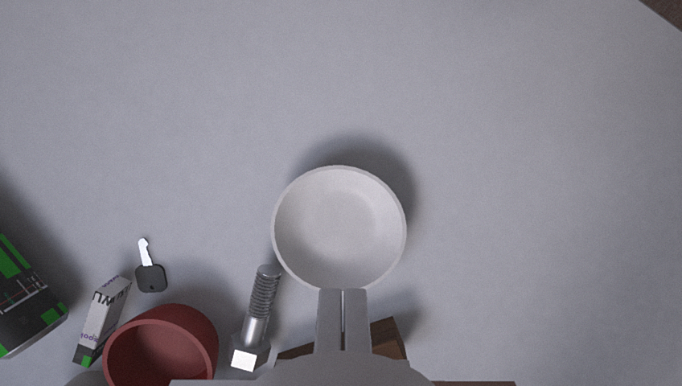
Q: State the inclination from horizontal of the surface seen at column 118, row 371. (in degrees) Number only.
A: 82
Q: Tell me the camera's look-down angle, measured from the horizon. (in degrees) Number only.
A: 76
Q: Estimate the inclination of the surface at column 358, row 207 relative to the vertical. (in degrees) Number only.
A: 90
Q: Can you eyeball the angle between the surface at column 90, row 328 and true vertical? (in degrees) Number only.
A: 90
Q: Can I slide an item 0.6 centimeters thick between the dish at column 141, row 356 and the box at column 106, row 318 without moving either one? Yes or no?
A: Yes.
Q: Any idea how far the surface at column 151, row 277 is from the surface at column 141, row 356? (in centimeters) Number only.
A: 7.8
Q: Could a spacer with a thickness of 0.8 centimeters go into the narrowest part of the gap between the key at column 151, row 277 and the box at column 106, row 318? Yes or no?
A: No.
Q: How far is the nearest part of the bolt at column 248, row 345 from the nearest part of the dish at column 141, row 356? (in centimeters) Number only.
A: 0.7
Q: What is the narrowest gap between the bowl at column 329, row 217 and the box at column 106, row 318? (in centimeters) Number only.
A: 13.5
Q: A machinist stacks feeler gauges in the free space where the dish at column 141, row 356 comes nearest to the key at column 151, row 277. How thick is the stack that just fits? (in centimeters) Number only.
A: 1.1
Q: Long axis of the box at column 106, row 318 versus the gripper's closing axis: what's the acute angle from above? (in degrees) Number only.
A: 65
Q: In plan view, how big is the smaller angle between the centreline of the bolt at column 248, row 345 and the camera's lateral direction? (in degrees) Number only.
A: 74
